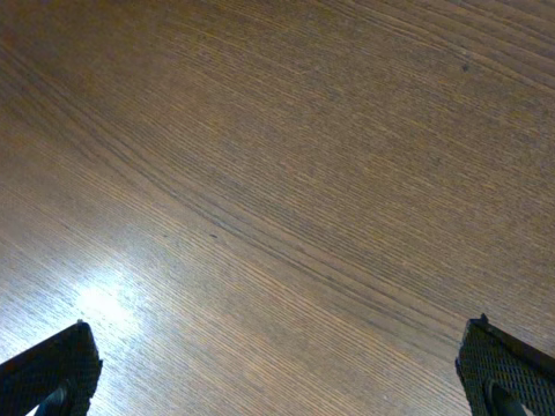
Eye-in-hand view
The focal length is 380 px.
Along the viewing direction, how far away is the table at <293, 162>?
25.3 centimetres

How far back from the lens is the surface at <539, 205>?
21.1 centimetres

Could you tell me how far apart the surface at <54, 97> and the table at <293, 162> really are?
21.0 centimetres

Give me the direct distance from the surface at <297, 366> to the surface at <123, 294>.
14.6 centimetres

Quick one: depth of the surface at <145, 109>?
28.4 centimetres

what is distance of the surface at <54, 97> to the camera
30.8 centimetres

